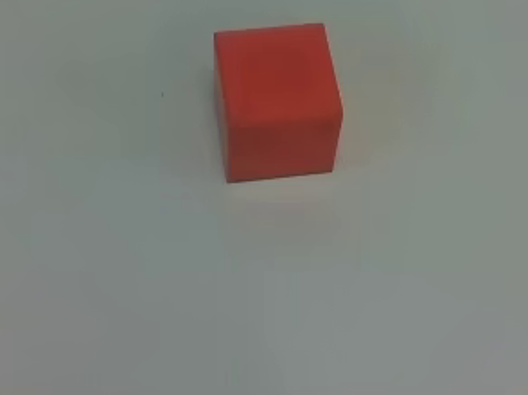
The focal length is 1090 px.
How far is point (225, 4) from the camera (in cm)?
44.3
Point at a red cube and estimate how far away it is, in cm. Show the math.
Location: (281, 105)
Endpoints: (220, 107), (338, 96)
Span in the image = √((338 - 220)² + (107 - 96)²) = 119 px
True span ≈ 3.9 cm
Distance from the camera = focal length · true span / span in the image = 1090 · 3.9 / 119 = 35.7 cm
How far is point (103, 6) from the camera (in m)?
0.441
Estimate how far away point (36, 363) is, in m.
0.359
